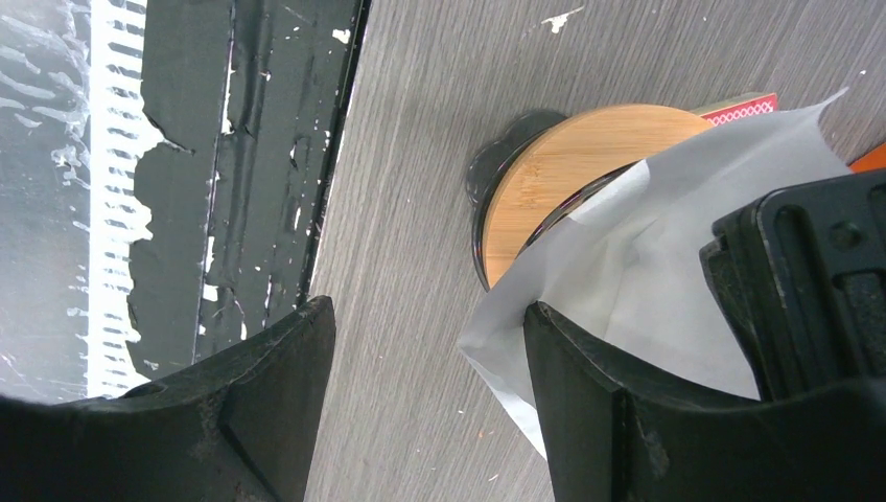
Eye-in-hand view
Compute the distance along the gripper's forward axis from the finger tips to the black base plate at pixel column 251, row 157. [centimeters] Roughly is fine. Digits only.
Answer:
13
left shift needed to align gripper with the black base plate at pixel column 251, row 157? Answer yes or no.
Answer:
Yes.
